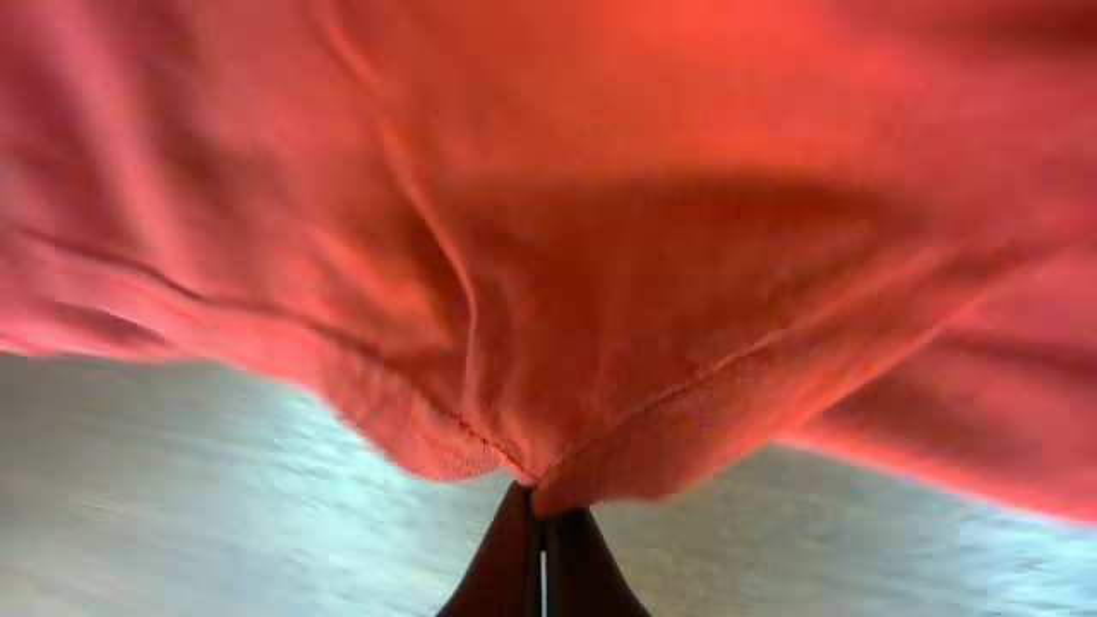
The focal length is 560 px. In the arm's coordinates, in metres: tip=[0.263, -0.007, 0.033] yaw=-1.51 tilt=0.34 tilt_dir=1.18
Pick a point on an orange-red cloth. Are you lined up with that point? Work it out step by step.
Orange-red cloth: at (566, 309)
Going straight down, the gripper lands at: (582, 435)
Error right in the picture ~ -0.004 m
Error up in the picture ~ 0.026 m
Picture right, in the arm's axes = (cos(yaw), sin(yaw)) = (cos(-1.51), sin(-1.51)) = (0.061, -0.998)
Picture up, in the arm's axes = (-sin(yaw), cos(yaw)) = (0.998, 0.061)
Move = error right * picture right + error up * picture up = -0.004 * (0.061, -0.998) + 0.026 * (0.998, 0.061) = (0.026, 0.006) m
Goal = tip + move = (0.263, -0.007) + (0.026, 0.006) = (0.289, -0.001) m
Distance to move = sqrt(0.026**2 + 0.006**2) = 0.027 m
Lined up (within 0.02 m)? 0.027 >= 0.02, so no
